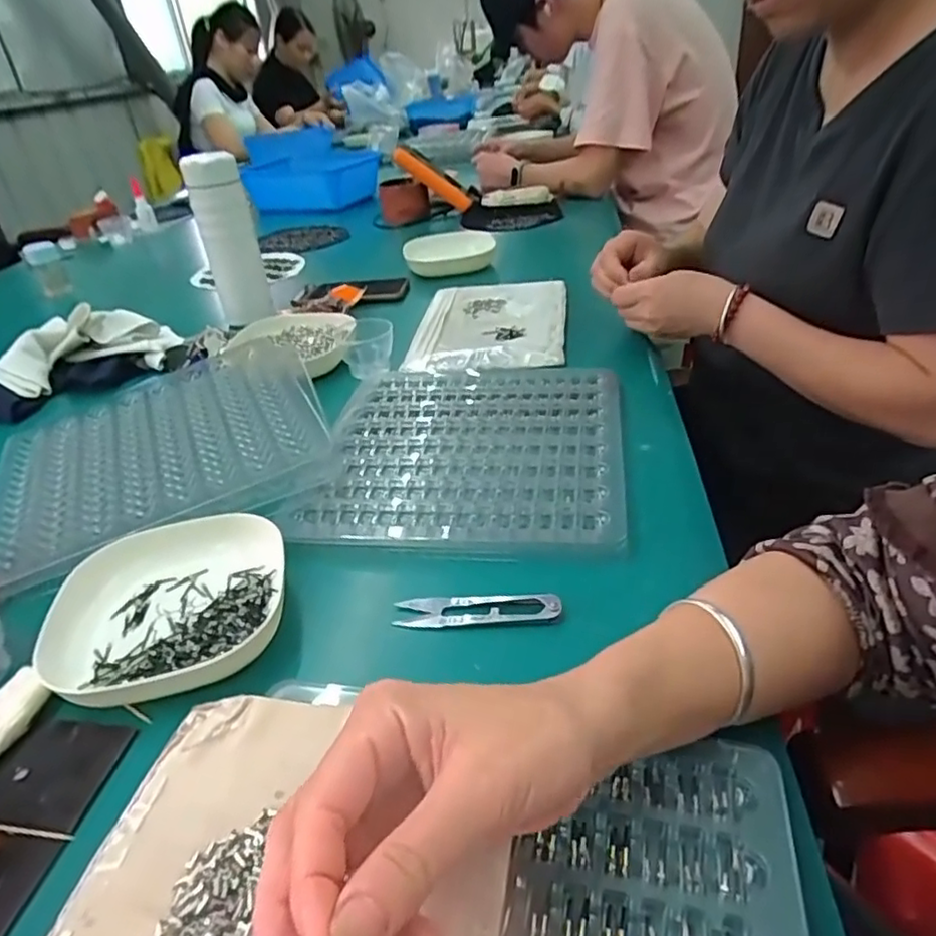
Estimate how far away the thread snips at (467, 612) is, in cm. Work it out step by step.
Edge pixels: (397, 609), (562, 605)
Actual size: about 10.3 cm
Apparent size = sqrt((562 - 397)^2 + (609 - 605)^2) = 165 px
Focal length: about 650 px
Depth = focal length * actual size / apparent size = 650 * 10.3 / 165 = 40.6 cm
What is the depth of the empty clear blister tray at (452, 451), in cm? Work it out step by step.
Edge pixels: (275, 513), (626, 505)
Actual size: about 30.4 cm
Apparent size = sqrt((626 - 275)^2 + (513 - 505)^2) = 351 px
Depth = focal length * actual size / apparent size = 650 * 30.4 / 351 = 56.3 cm
